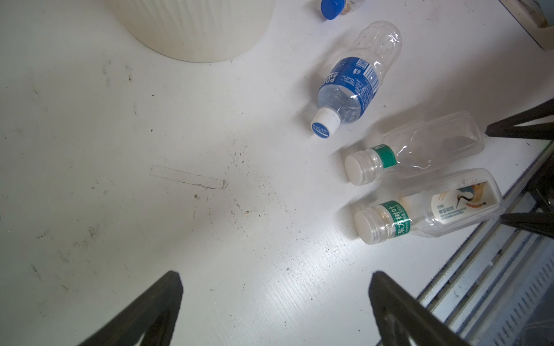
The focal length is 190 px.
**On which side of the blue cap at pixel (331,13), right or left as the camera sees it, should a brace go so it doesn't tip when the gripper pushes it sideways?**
Right

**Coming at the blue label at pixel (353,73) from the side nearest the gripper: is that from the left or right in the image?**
Left

